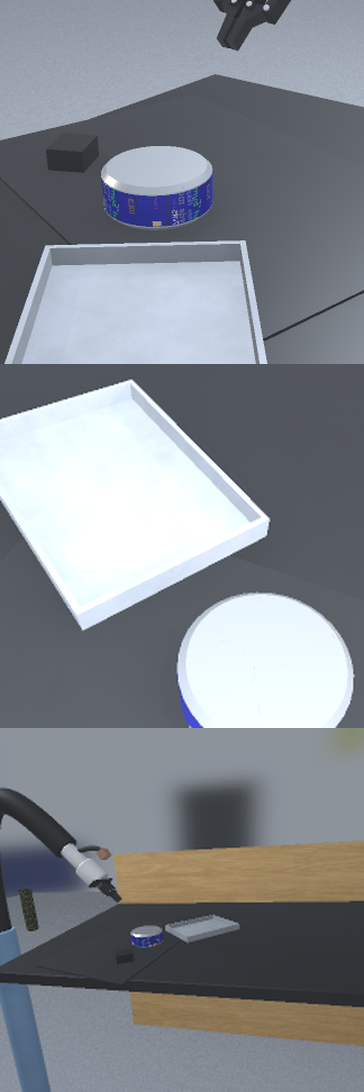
The depth at the spot at (x=24, y=647) is 25.5 centimeters.
Relative to the camera, the spot at (x=77, y=651) sits at a depth of 25.2 centimeters.
In this image, the depth of the can at (x=263, y=677) is roughly 20.1 centimeters.
For the tray at (x=113, y=496) versus the spot at (x=202, y=679), the deeper object is the tray at (x=113, y=496).
